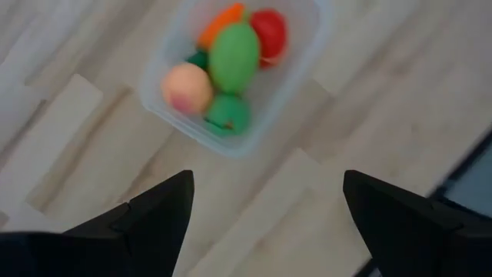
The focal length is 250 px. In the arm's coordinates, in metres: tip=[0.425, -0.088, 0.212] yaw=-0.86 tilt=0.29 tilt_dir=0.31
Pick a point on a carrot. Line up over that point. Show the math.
Carrot: at (220, 22)
Spot straight below the gripper: (237, 141)
Offset right in the image ≈ -0.020 m
Offset up in the image ≈ 0.130 m
Image right, in the arm's axes = (cos(yaw), sin(yaw)) = (cos(-0.86), sin(-0.86)) = (0.652, -0.758)
Image up, in the arm's axes = (-sin(yaw), cos(yaw)) = (0.758, 0.652)
Move = offset right × image right + offset up × image up = -0.020 × (0.652, -0.758) + 0.130 × (0.758, 0.652) = (0.086, 0.100) m
Goal = tip + move = (0.425, -0.088) + (0.086, 0.100) = (0.511, 0.012) m
Length of the move = √(0.086² + 0.100²) = 0.132 m
Lined up to begin with (within 0.02 m)? 0.132 ≥ 0.02, so no
